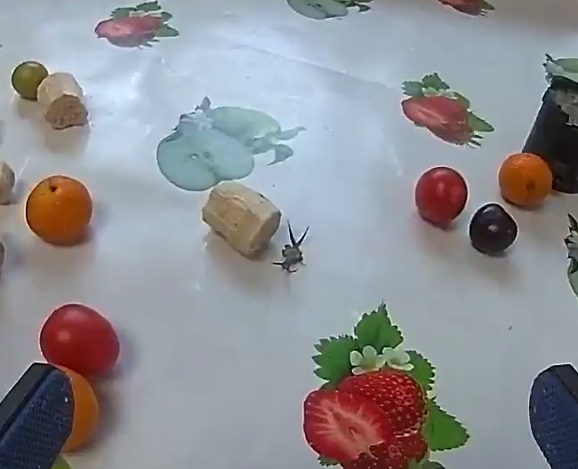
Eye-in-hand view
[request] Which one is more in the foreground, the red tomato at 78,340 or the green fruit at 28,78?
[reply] red tomato
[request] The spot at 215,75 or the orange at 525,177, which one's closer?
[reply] orange at 525,177
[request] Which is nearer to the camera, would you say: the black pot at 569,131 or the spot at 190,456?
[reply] spot at 190,456
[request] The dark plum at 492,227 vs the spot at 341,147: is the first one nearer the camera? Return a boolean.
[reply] true
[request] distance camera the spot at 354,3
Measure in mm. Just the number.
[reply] 514
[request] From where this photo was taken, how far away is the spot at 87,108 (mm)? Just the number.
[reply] 347
